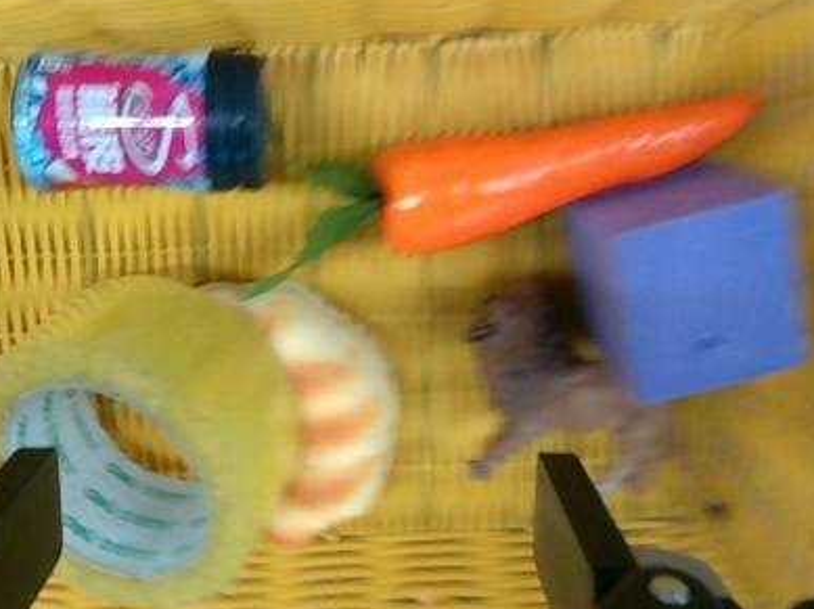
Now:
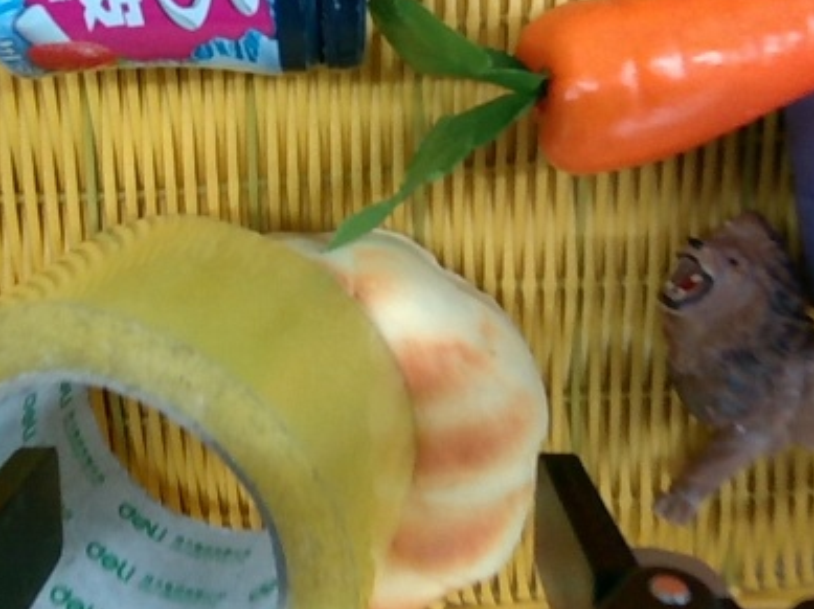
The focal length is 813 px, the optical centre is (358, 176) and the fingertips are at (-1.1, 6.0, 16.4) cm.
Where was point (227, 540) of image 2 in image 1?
[180, 488]
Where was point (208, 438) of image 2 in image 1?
[161, 426]
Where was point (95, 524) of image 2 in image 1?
[91, 476]
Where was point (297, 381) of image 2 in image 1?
[216, 392]
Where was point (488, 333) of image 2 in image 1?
[354, 354]
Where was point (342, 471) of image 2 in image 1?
[245, 446]
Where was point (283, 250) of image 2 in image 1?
[214, 302]
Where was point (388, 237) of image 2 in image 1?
[290, 288]
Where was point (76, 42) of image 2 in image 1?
[80, 180]
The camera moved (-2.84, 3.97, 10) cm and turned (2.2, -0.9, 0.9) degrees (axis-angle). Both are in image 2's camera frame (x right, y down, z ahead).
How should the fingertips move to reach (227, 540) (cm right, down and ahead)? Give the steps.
Same point in image 1: (180, 488)
Lens distortion: small
Corrected for the turn = (180, 488) rotated by (-2.2, 0.9, -0.9) degrees = (196, 526)
Disparity in x = 196 - 227 = -31 px
Pixels from centre = 196 - 358 = -162 px
Depth = (focal length × move right - pixels from centre × move ahead) / disparity = (813 × (-2.84) - (-162) × 10) / (-31) = (-2308.92 - (-1620)) / (-31) = -688.92 / (-31) = 22.2 cm
Right of the camera = (x - centre x) × depth / focal length = (227 - 358) × 22.2 / 813 = -3.6 cm
Down from the camera = (y - centre y) × depth / focal length = (540 - 176) × 22.2 / 813 = 9.9 cm
Offset = (right, down, depth) - fingertips = (-3.6, 9.9, 22.2) - (-1.1, 6.0, 16.4) = (-2.5, 3.9, 5.8) cm
Between the fingers? no
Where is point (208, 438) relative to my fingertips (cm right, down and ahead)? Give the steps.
Same point in image 1: (161, 426)
Lens distortion: small
Corrected for the turn = (161, 426) rotated by (-2.2, 0.9, -0.9) degrees = (176, 463)
Disparity in x = 176 - 208 = -32 px
Pixels from centre = 176 - 358 = -182 px
Depth = (focal length × move right - pixels from centre × move ahead) / disparity = (813 × (-2.84) - (-182) × 10) / (-32) = (-2308.92 - (-1820)) / (-32) = -488.92 / (-32) = 15.3 cm
Right of the camera = (x - centre x) × depth / focal length = (208 - 358) × 15.3 / 813 = -2.8 cm
Down from the camera = (y - centre y) × depth / focal length = (438 - 176) × 15.3 / 813 = 4.9 cm
Offset = (right, down, depth) - fingertips = (-2.8, 4.9, 15.3) - (-1.1, 6.0, 16.4) = (-1.7, -1.1, -1.1) cm
Between the fingers? maybe
